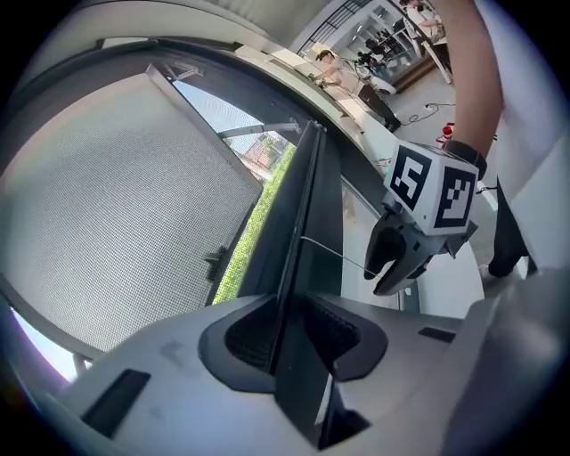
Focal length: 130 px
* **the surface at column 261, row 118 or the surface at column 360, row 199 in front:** surface at column 261, row 118
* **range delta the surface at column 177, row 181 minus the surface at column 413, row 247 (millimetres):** 216
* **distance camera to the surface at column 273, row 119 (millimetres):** 380
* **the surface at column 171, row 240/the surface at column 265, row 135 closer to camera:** surface at column 171, row 240
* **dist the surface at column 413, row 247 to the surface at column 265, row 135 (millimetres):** 521
